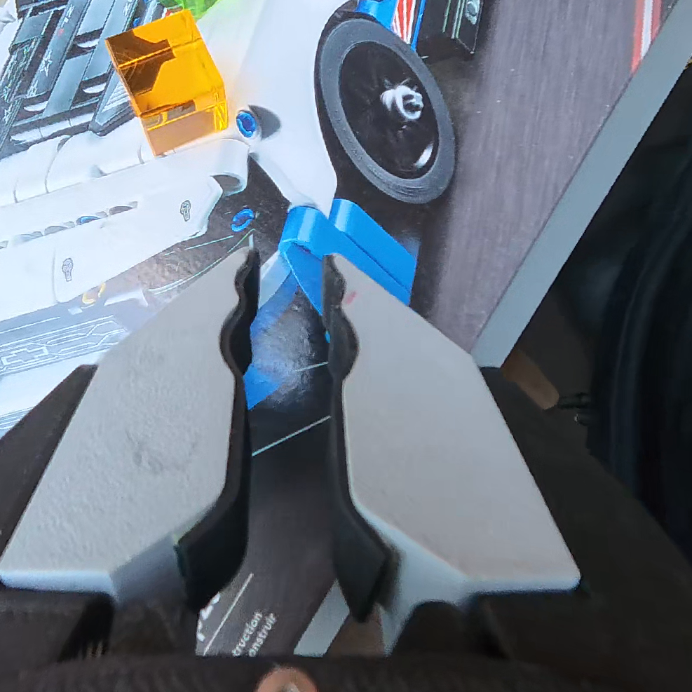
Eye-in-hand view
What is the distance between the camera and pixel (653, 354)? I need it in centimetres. 22.9 centimeters
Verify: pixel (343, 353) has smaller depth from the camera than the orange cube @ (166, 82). yes
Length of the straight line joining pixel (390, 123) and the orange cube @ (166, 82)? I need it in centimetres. 7.1 centimeters
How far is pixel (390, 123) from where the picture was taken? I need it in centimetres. 17.7 centimeters
